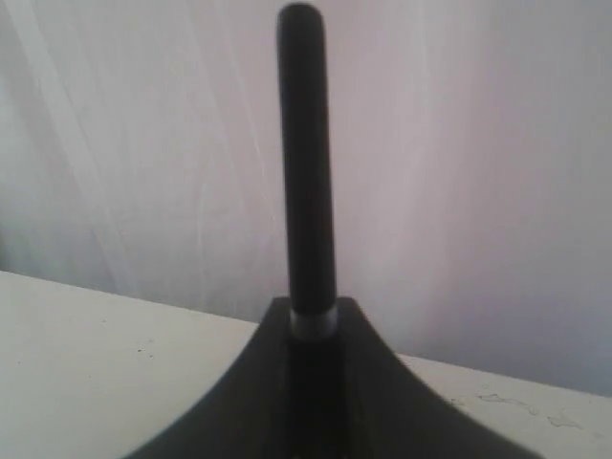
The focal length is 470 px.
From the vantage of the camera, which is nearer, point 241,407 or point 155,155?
point 241,407

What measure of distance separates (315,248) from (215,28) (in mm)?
494

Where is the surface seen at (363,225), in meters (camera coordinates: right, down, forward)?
(0.064, 0.018, 0.513)

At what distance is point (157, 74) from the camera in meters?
0.608

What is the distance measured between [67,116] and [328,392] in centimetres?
76.6

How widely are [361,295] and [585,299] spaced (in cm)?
22.5

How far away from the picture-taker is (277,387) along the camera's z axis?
0.082 meters

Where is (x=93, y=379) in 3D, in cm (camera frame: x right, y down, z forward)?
(-21.5, 17.3, 48.3)

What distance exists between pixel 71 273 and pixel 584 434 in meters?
0.884

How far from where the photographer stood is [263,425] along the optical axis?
70 mm

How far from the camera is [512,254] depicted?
42.9 centimetres

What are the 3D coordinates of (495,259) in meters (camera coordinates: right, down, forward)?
(0.177, 0.047, 0.439)

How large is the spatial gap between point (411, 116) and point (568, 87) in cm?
12.6

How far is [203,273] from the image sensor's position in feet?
2.343

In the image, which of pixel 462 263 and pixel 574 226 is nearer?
pixel 574 226

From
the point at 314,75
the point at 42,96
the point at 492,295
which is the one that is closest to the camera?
the point at 314,75

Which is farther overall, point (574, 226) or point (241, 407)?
point (574, 226)

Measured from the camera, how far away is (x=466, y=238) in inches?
17.62

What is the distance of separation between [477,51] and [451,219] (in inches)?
6.01

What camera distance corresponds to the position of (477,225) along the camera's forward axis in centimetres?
43.6

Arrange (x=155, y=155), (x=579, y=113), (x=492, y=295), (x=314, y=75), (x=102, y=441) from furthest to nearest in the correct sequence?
(x=155, y=155) → (x=492, y=295) → (x=102, y=441) → (x=579, y=113) → (x=314, y=75)

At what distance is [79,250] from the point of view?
2.876 feet

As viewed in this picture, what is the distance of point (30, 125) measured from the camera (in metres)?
0.806
